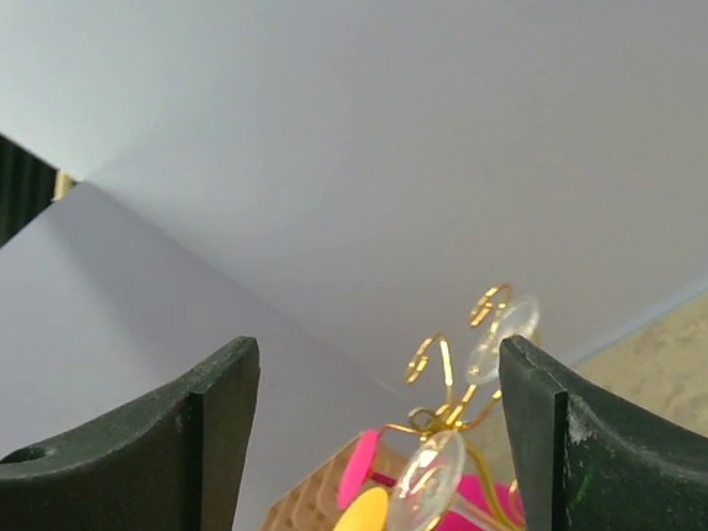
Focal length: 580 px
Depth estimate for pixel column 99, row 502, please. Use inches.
approx. 2.7in
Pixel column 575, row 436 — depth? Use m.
approx. 0.089m
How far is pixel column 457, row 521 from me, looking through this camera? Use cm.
approx. 48.3cm
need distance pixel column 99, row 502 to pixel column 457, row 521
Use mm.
approx. 474mm
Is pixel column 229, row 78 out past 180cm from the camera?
no
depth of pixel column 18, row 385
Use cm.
approx. 92.1cm
